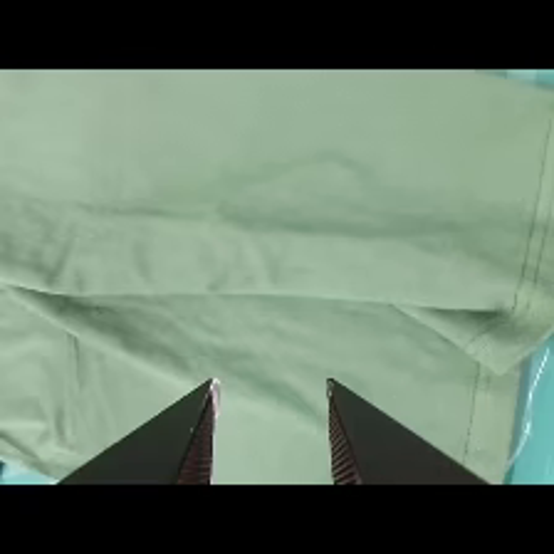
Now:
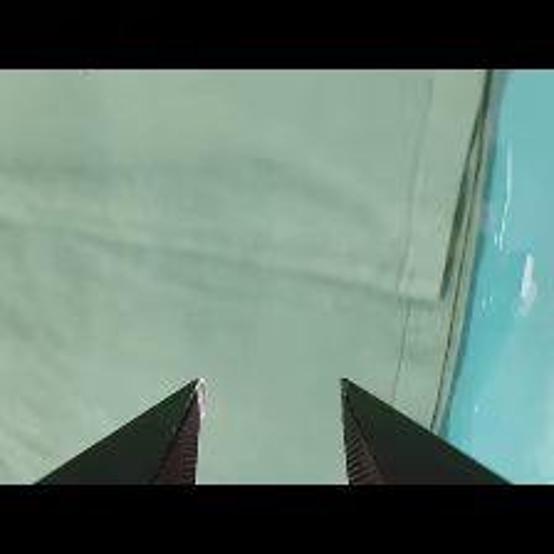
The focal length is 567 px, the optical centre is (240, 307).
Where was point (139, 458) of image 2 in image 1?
on the gripper
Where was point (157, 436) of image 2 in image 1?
on the gripper
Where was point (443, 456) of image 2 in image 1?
on the gripper
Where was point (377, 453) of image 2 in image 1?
on the gripper
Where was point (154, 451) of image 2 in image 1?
on the gripper
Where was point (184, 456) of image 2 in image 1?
on the gripper
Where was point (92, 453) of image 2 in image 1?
on the gripper
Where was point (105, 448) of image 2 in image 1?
on the gripper
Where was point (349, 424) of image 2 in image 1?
on the gripper
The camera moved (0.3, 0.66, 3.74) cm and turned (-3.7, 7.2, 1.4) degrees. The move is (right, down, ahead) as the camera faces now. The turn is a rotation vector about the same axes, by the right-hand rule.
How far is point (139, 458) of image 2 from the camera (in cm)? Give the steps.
In image 1: it moves with the camera, so can't triangulate
Estimated depth: about 11.6 cm
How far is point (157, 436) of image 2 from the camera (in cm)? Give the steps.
In image 1: it moves with the camera, so can't triangulate
Estimated depth: about 12.7 cm
